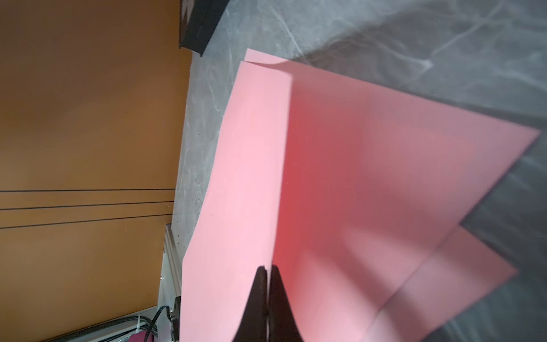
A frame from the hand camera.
how much further back is the top pink sheet seen at (x=236, y=177) compared to the spot at (x=350, y=196)

Approx. 4.0 inches

For the spot at (x=142, y=244) and the spot at (x=105, y=146), which is farther from the camera?

The spot at (x=142, y=244)

Find the distance between the top pink sheet seen at (x=236, y=177) and the spot at (x=350, y=196).

Approx. 5.0 inches

What's the camera's distance to the spot at (x=351, y=178)?

Approx. 4.0 inches

From where this photo was taken, how far away is the spot at (x=154, y=146)?

Approx. 18.4 inches

